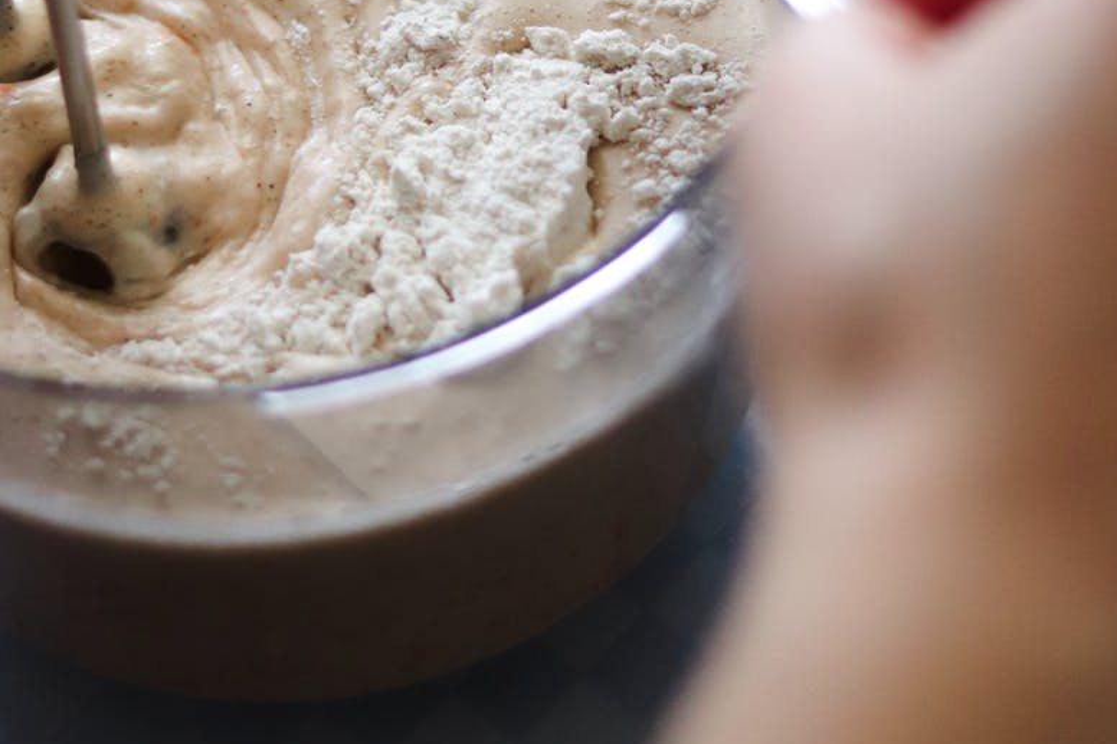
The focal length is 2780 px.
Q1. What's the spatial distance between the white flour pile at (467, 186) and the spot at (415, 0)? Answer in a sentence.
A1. It's about 5.9 cm.

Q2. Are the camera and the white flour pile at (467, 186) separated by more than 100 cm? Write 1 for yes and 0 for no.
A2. 0

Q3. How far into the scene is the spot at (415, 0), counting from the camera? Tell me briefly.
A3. Around 53.7 cm.

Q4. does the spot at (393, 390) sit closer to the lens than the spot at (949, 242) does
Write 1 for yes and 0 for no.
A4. 0

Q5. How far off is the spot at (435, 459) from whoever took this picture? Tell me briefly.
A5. Looks like 44.2 cm.

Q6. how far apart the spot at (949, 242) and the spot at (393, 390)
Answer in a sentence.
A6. I get 11.3 cm.

